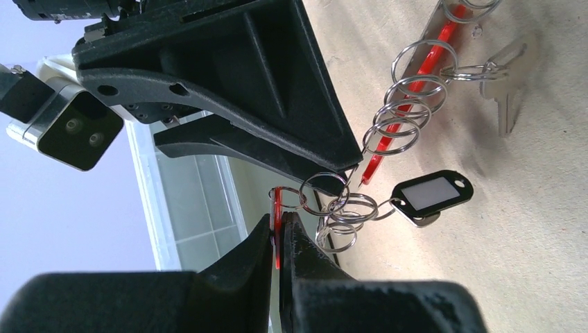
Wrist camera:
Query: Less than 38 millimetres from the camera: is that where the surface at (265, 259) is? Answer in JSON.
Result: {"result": false}
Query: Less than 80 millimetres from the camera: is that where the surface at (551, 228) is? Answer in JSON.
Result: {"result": false}
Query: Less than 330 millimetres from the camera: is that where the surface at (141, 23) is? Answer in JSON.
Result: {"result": true}
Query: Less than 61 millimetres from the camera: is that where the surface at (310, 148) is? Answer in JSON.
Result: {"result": false}
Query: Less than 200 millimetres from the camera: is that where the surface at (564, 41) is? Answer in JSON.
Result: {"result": true}
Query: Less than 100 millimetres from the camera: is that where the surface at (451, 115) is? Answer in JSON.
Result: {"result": false}
